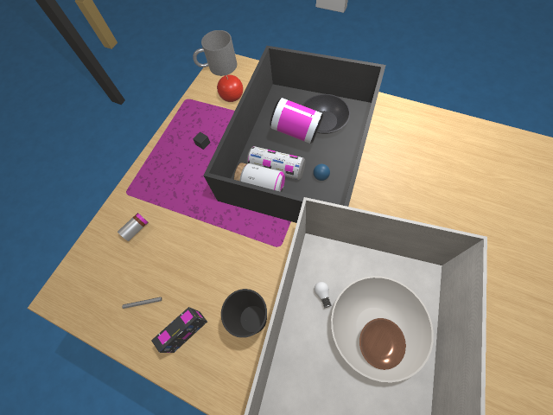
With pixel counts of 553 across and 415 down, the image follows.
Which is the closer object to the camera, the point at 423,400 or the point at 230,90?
the point at 423,400

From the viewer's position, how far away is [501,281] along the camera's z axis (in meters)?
0.631

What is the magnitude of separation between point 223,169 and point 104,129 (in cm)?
172.4

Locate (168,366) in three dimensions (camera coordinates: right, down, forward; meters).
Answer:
(-0.212, 0.309, 0.612)

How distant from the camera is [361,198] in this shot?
73.2cm

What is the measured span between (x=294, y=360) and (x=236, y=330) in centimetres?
13.2

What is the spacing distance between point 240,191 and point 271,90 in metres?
0.384

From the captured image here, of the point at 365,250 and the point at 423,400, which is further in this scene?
the point at 365,250

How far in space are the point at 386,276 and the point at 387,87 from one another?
1.718m

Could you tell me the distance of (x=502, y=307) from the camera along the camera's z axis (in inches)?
24.05

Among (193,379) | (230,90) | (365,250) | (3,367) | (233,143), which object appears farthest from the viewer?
(3,367)

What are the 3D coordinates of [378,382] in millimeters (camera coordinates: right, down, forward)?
(186, 319, 571)

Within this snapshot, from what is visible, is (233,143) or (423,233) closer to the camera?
(423,233)

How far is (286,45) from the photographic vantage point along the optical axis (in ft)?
7.416

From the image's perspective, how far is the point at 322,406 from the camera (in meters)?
0.562

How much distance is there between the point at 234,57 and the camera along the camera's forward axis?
0.918 meters

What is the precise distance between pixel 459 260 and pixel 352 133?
1.301 feet

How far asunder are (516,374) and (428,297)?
0.186 meters

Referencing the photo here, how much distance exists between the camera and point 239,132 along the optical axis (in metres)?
0.756

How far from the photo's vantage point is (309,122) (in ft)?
2.310

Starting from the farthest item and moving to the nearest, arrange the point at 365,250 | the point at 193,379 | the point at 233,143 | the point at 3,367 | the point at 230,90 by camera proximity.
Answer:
the point at 3,367 > the point at 230,90 > the point at 233,143 > the point at 365,250 > the point at 193,379

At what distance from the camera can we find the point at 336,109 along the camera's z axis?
32.67 inches

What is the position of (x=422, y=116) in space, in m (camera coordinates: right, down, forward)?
(0.380, -0.238, 0.818)
